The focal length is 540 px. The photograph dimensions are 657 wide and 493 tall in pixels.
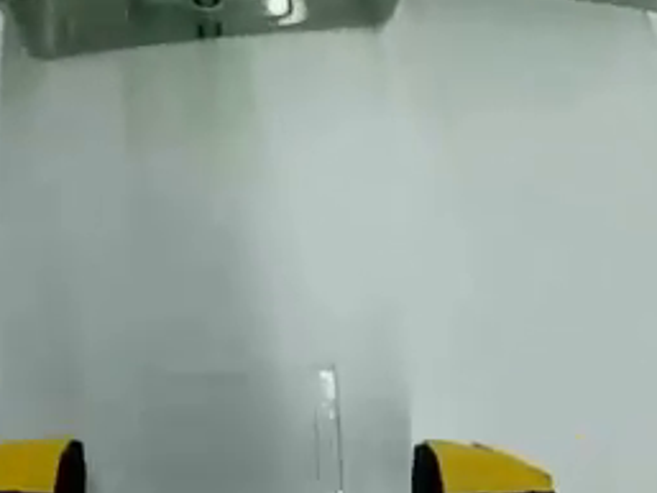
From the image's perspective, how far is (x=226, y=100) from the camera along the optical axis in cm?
14.8

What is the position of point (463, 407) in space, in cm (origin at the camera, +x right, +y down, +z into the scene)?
(3.8, 4.5, 14.3)

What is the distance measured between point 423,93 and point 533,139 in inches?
1.52

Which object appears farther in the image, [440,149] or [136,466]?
[440,149]

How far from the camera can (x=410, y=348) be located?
0.143m

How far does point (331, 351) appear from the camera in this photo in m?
0.140

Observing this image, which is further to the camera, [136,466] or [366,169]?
[366,169]

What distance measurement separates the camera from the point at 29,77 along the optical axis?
0.140 metres

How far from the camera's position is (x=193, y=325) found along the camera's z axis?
0.136 m

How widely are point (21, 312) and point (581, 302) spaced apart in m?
0.162

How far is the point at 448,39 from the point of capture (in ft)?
0.533

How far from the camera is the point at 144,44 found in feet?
0.475

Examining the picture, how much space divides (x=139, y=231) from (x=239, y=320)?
3.6 centimetres

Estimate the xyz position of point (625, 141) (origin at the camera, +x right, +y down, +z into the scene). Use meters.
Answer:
(0.105, -0.034, 0.167)

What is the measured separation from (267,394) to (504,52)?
0.130 meters

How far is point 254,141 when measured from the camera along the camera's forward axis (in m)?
0.147

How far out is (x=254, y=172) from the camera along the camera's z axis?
5.72 inches

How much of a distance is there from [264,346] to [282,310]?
10 millimetres

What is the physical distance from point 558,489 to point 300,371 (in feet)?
0.292

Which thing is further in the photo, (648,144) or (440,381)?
(648,144)

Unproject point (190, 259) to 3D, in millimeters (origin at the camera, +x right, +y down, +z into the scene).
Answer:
(-36, 4, 139)
